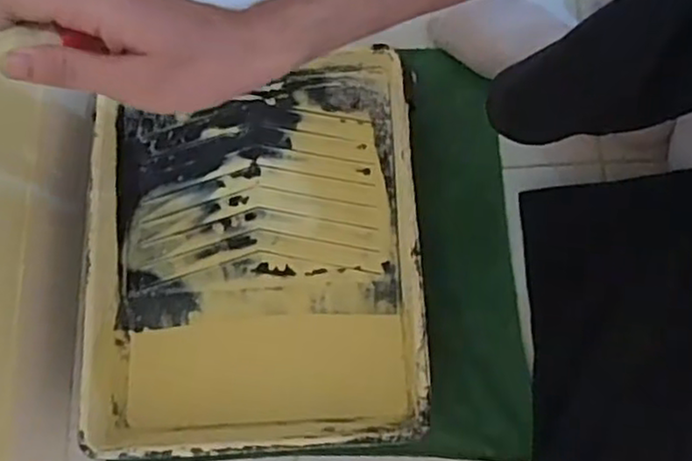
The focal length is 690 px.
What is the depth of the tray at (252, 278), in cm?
61.9
